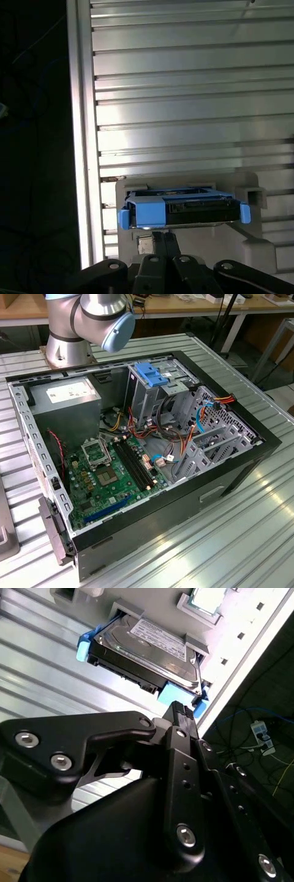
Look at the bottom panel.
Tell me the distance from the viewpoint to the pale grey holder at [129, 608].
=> 277 mm
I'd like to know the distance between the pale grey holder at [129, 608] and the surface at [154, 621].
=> 45 mm
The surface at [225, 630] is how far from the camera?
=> 306 mm
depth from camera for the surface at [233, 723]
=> 1300 mm
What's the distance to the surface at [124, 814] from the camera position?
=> 72 mm
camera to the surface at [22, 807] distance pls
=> 69 mm
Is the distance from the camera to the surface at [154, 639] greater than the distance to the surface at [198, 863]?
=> Yes
